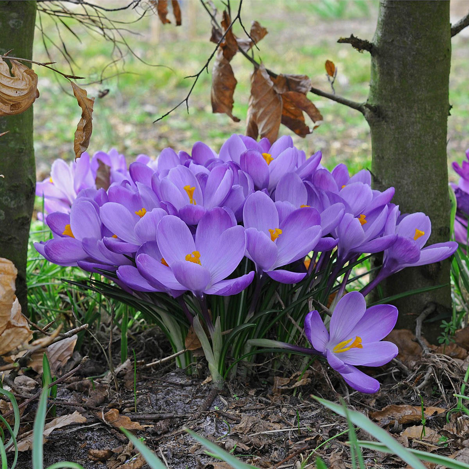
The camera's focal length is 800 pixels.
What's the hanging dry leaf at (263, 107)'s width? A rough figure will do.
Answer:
0.03m
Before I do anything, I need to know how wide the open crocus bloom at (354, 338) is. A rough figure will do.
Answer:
0.06m
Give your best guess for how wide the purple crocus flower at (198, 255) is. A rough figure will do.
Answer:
0.06m
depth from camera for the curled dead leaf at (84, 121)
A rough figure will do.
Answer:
0.46m
